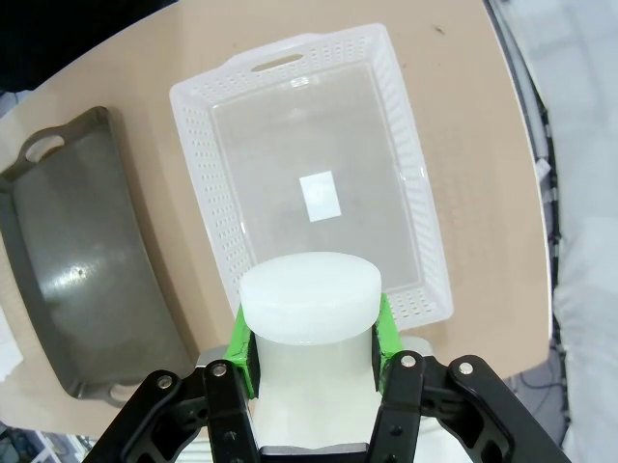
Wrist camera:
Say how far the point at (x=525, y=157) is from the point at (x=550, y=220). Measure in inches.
Around 44.3 inches

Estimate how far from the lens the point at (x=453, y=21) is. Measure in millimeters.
Around 333 millimeters

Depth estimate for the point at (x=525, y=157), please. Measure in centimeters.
Around 35.7 centimeters

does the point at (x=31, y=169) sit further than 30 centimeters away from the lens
Yes

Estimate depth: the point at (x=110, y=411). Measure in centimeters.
Around 47.8 centimeters

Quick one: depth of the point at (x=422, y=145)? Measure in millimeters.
Around 366 millimeters

